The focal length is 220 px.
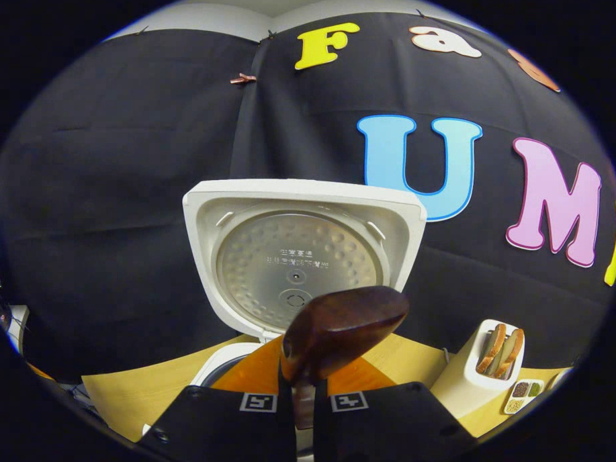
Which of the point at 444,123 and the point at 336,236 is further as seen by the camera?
the point at 444,123

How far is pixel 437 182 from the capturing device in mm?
486

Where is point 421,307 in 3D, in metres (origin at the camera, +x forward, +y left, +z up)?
(0.499, -0.316, -0.234)

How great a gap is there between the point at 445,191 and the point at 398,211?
40.4 centimetres

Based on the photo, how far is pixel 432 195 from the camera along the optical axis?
0.48 meters

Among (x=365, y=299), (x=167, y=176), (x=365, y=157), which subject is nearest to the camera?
(x=365, y=299)

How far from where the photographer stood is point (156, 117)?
0.56 meters

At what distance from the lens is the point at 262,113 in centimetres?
71.7

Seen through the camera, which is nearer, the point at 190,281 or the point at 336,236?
the point at 336,236

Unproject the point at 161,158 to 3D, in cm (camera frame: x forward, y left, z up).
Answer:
(63.7, 55.5, 32.5)

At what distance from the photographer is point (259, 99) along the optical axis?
0.71m

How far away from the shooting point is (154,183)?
0.65 meters

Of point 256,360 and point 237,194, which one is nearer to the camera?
point 256,360

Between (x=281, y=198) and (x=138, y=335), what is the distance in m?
0.93

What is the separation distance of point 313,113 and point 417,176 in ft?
1.32

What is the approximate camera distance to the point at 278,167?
74.4cm

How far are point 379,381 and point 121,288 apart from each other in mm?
893

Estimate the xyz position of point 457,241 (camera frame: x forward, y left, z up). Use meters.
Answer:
(0.428, -0.361, -0.024)

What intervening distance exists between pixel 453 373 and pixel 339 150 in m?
0.72

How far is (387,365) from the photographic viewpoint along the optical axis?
0.37 meters

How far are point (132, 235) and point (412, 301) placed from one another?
38.07 inches

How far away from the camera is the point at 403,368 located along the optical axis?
0.35m

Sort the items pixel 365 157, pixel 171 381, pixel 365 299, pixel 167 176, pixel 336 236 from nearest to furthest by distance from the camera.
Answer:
pixel 365 299, pixel 336 236, pixel 171 381, pixel 365 157, pixel 167 176
